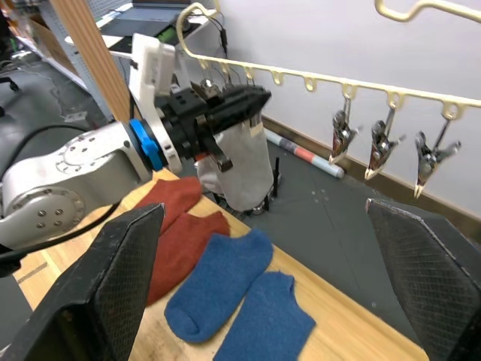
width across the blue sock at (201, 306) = 0.075 m
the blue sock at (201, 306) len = 0.170 m
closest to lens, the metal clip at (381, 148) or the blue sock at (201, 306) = the metal clip
